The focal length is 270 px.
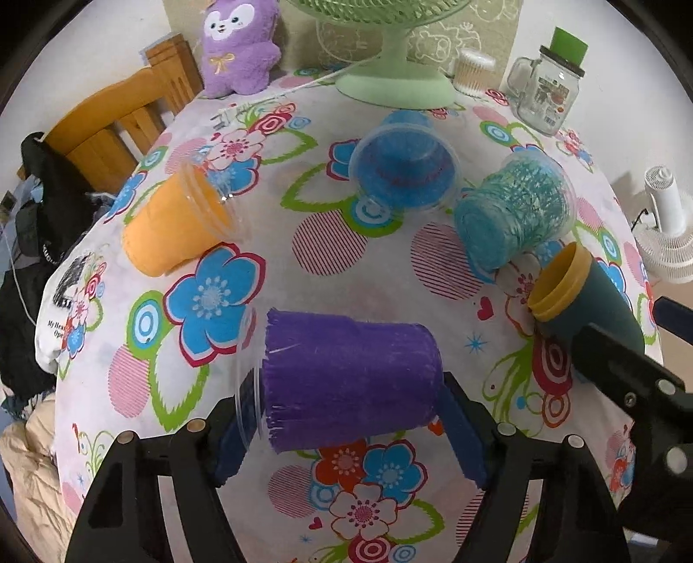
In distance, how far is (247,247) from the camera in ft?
0.62

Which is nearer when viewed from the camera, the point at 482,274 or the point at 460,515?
the point at 460,515

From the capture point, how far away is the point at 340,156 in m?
0.22

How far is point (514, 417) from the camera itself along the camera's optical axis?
14.1cm

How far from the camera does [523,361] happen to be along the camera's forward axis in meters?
0.15

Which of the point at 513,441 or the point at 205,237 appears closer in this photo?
the point at 513,441

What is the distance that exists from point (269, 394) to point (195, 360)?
10.9cm

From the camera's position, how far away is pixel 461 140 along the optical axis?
23.7 cm

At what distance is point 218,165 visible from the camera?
229 millimetres

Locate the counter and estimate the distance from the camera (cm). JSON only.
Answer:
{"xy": [355, 260], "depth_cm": 18.3}

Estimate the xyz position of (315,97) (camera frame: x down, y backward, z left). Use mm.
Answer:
(-272, -275, 44)

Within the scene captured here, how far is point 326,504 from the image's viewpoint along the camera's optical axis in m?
0.13

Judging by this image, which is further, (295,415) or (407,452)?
(407,452)

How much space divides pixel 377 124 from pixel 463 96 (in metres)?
0.19

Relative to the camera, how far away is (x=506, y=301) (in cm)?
17.0

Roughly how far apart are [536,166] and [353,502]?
25.2cm

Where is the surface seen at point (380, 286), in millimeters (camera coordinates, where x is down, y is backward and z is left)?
(-11, -176, -21)

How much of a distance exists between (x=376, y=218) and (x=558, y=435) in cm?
21.9

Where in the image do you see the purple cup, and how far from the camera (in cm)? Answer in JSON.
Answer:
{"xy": [347, 381], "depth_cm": 9.2}
